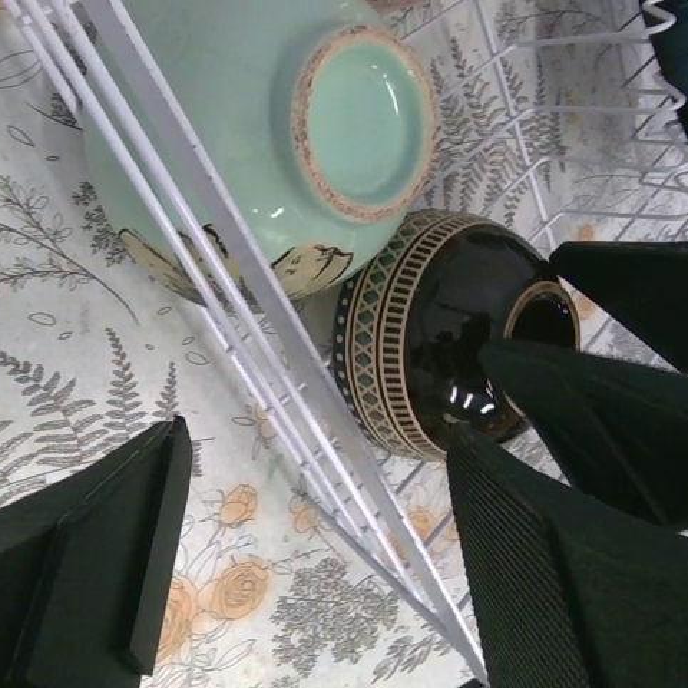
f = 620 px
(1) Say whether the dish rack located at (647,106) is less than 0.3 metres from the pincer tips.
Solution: nope
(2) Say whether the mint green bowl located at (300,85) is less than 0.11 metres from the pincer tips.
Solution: yep
